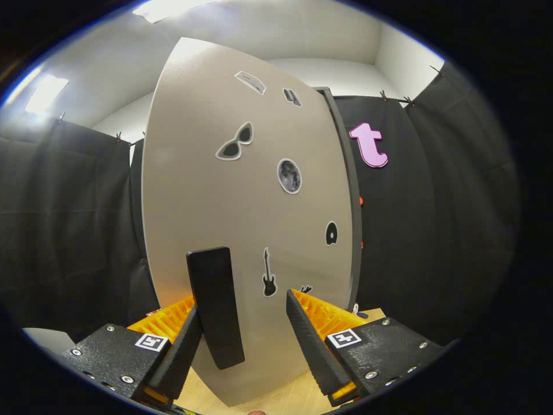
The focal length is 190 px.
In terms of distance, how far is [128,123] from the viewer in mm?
1358

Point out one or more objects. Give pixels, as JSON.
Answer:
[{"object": "shoe cabinet door", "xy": [242, 219]}]

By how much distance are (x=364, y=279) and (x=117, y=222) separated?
4.907 feet

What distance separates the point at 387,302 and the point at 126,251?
1623 millimetres

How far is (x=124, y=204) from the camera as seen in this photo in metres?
0.972

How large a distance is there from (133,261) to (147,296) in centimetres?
29.4

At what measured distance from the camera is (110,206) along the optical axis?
0.851 meters

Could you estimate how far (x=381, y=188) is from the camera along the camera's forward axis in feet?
2.777

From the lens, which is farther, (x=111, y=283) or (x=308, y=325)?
(x=111, y=283)

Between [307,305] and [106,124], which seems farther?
[106,124]

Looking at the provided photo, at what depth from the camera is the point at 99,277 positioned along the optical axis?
64.6 cm

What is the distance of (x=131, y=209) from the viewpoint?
1.015 metres

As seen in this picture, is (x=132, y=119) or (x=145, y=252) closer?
(x=145, y=252)

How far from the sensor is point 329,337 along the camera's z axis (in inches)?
2.72

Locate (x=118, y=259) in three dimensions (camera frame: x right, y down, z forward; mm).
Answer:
(-960, 369, 824)

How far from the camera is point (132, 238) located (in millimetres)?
968

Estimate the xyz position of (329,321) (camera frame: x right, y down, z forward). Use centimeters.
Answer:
(3.6, 7.8, 9.2)

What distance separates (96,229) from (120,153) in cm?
67.4
